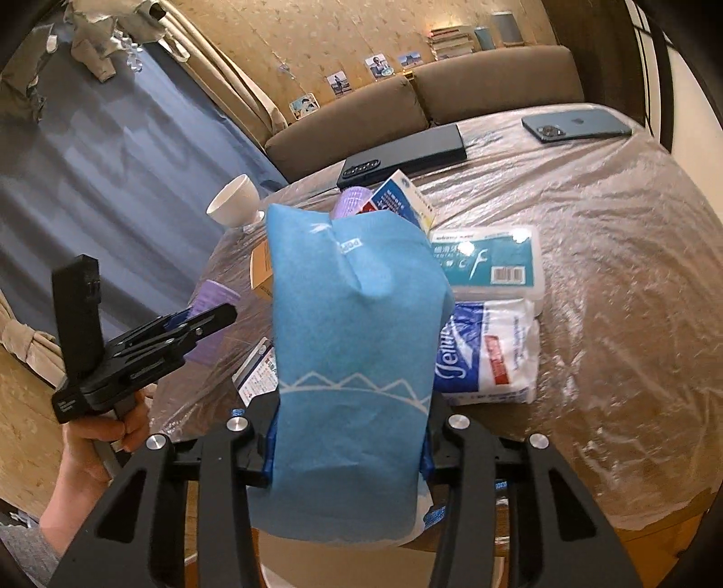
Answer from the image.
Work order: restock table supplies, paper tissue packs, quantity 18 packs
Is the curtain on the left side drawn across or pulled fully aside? The blue curtain is drawn across, hanging in folds.
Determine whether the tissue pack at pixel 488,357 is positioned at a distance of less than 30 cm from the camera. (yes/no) Yes
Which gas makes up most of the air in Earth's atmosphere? Nitrogen makes up most of Earth's air.
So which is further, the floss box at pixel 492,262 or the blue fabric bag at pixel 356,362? The floss box
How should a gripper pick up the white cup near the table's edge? It should grip the cup gently and keep it level, since it could crack or tip off the edge.
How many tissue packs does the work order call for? The work order calls for 18 packs.
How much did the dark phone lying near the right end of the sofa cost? The photo can't tell us what the phone cost.
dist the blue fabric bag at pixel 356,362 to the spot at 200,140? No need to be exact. 150 cm
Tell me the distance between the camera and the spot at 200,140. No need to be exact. 107 cm
